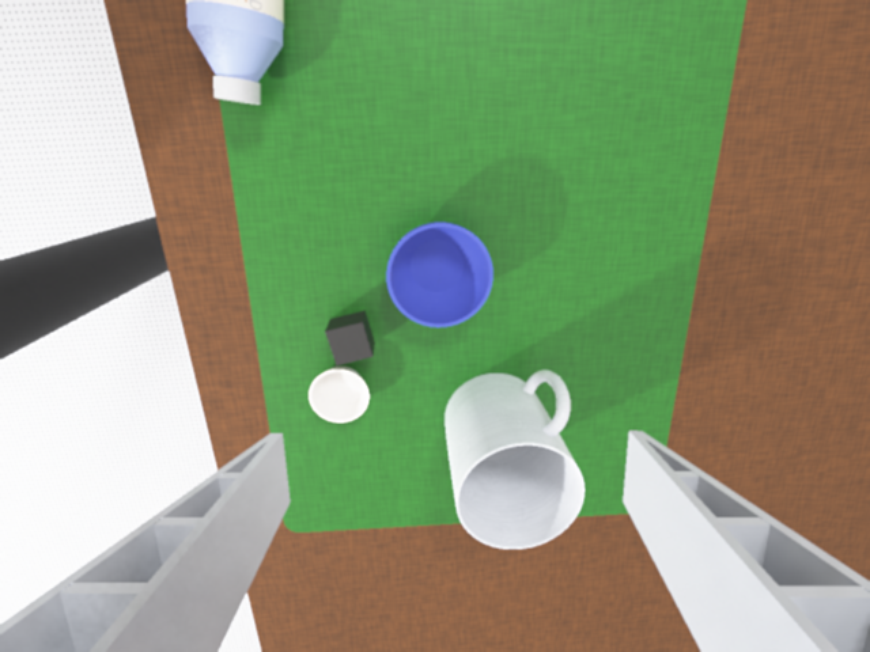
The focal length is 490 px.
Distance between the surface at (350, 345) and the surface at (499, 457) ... 19.3 cm
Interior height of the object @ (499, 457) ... 11.1 cm
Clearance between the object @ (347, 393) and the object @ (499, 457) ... 7.5 cm
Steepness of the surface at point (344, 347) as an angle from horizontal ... 0 degrees
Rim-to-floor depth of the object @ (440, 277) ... 3.7 cm
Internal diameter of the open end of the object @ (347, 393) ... 4.9 cm
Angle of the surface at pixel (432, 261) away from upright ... 90 degrees
